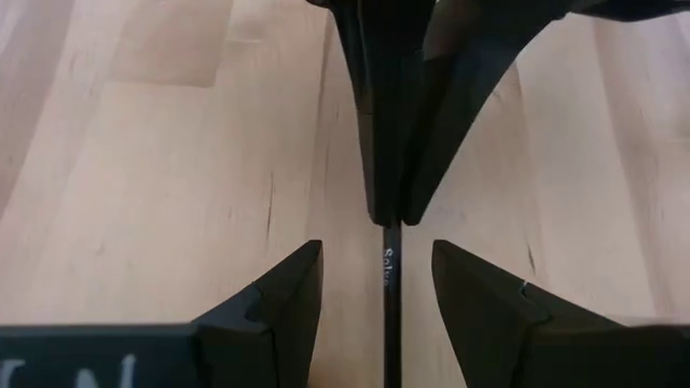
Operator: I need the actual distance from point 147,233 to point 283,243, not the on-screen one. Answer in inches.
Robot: That's roughly 1.9 in.
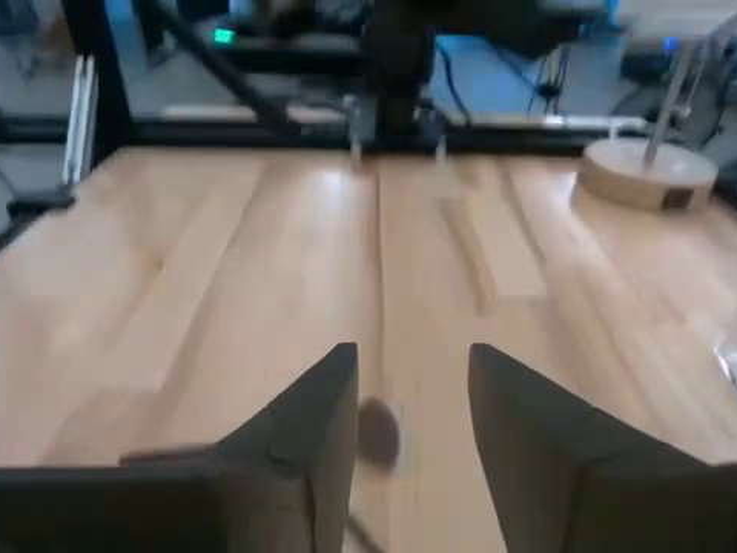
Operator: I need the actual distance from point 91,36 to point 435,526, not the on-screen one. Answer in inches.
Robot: That's roughly 24.2 in.
